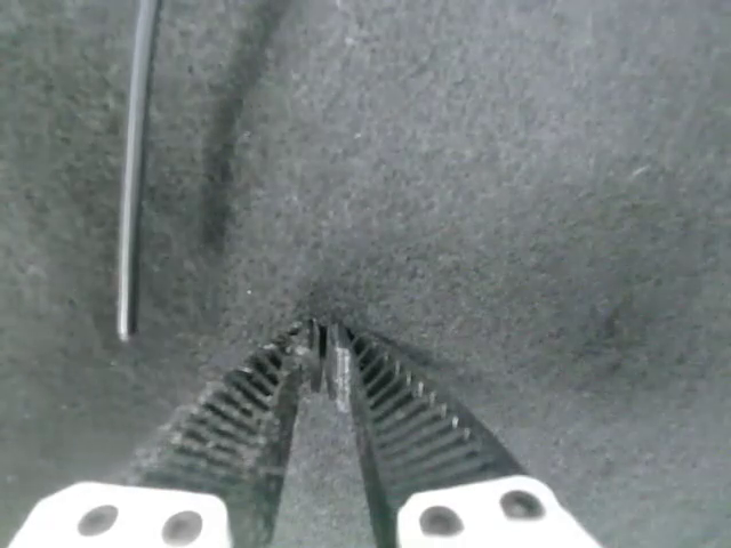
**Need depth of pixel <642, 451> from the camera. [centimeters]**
Looks like 12.1 centimeters.

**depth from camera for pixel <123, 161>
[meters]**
Depth: 0.104 meters.

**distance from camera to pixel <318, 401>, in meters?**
Roughly 0.126 meters from the viewpoint.

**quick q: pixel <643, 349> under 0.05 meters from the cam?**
no

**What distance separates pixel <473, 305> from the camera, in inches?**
It's 4.3 inches away.

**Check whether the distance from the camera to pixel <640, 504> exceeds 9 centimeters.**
yes

